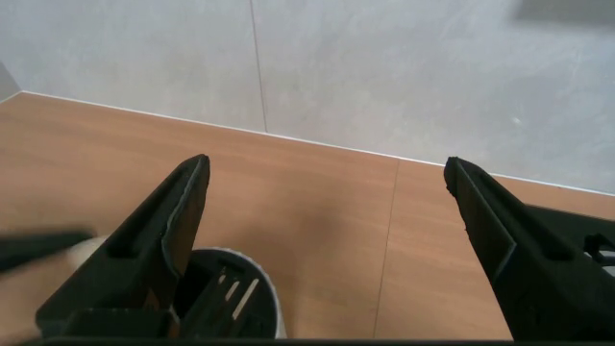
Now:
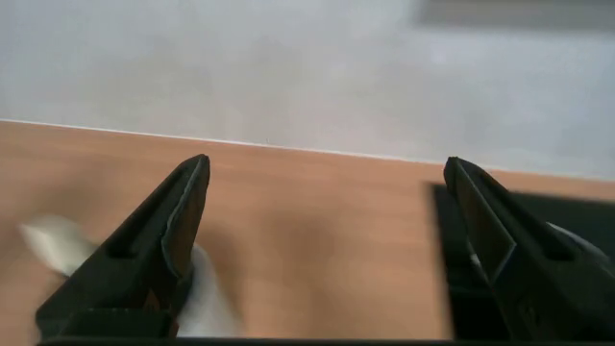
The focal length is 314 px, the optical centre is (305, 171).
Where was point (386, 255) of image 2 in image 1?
[476, 290]
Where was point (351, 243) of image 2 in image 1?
[433, 271]
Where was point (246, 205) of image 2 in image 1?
[313, 212]
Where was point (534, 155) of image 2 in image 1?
out of view
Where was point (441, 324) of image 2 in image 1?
out of view
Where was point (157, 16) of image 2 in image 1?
out of view
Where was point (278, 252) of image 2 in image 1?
[349, 271]
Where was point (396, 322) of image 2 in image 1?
out of view
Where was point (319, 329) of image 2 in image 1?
out of view
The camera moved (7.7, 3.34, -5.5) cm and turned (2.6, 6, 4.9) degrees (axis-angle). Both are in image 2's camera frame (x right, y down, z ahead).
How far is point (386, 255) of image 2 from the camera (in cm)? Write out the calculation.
Match in image 1: (476, 290)
Lens distortion: small
Without the rotation = (476, 290) rotated by (-2.6, -6, -4.9) degrees = (448, 287)
Shift in x = 448 - 386 = 62 px
Pixels from centre = 448 - 305 = 143 px
Depth = (focal length × move right - pixels from centre × move ahead) / shift = (314 × 7.7 - 143 × (-5.5)) / 62 = (2417.8 - (-786.5)) / 62 = 3204.3 / 62 = 51.7 cm
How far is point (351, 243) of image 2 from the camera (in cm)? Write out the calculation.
Match in image 1: (433, 271)
Lens distortion: small
Without the rotation = (433, 271) rotated by (-2.6, -6, -4.9) degrees = (406, 273)
Shift in x = 406 - 351 = 55 px
Pixels from centre = 406 - 305 = 101 px
Depth = (focal length × move right - pixels from centre × move ahead) / shift = (314 × 7.7 - 101 × (-5.5)) / 55 = (2417.8 - (-555.5)) / 55 = 2973.3 / 55 = 54.1 cm
